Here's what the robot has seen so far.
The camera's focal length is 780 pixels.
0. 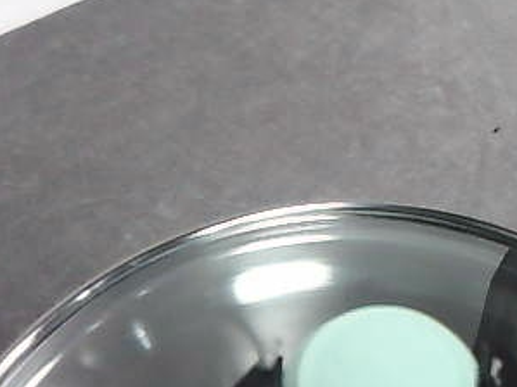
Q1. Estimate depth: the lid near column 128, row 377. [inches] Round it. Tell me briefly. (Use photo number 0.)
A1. Roughly 7 inches.

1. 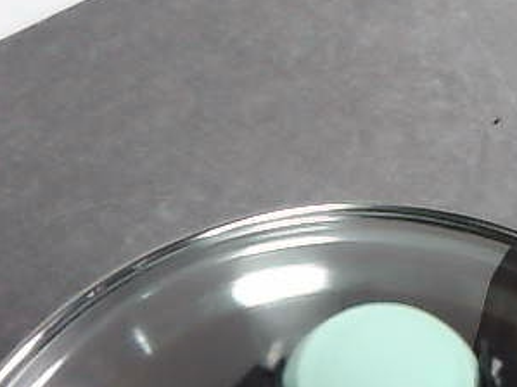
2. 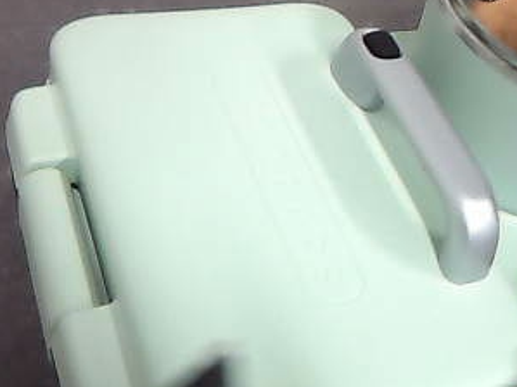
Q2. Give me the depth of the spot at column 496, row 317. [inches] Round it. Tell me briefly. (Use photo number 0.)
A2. Looks like 7 inches.

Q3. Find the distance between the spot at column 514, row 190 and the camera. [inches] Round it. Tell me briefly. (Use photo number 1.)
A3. Close to 16 inches.

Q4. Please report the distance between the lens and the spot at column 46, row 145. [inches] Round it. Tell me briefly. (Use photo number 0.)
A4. About 17 inches from the camera.

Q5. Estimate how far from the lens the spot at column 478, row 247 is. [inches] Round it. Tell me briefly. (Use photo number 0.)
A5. Approximately 7 inches.

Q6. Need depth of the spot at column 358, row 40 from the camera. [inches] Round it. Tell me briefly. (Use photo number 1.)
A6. Depth: 20 inches.

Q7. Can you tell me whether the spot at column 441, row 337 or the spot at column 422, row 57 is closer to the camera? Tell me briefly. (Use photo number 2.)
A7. It looks like the spot at column 441, row 337 is nearer.

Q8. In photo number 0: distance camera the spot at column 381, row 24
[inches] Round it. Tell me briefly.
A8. It's 21 inches away.

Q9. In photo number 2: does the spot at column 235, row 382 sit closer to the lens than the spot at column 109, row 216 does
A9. yes

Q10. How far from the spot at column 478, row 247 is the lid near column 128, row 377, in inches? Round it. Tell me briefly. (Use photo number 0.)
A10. approx 3 inches

